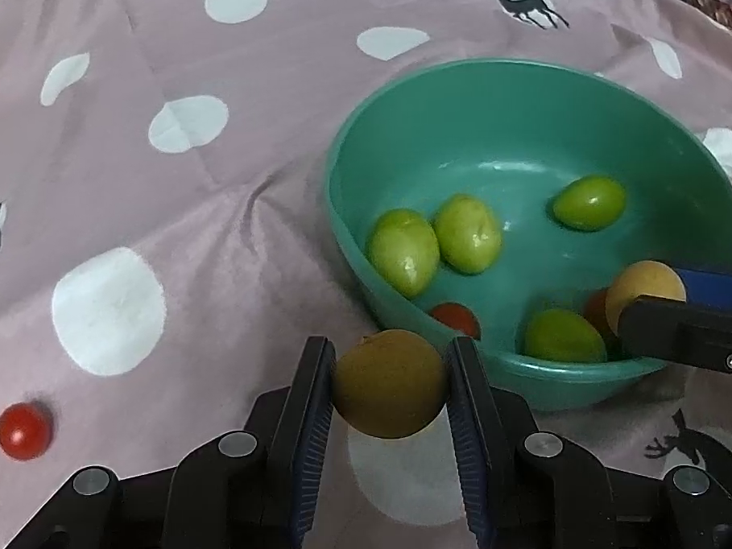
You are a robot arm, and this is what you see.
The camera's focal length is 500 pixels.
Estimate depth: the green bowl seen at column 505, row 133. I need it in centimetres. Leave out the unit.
31.1
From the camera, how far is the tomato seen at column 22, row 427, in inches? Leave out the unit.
7.0
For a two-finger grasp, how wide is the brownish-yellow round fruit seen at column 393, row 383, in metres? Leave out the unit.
0.026
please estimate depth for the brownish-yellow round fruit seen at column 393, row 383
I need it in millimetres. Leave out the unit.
104
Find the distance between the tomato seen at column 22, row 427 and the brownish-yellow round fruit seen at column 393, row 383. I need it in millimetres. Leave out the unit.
207
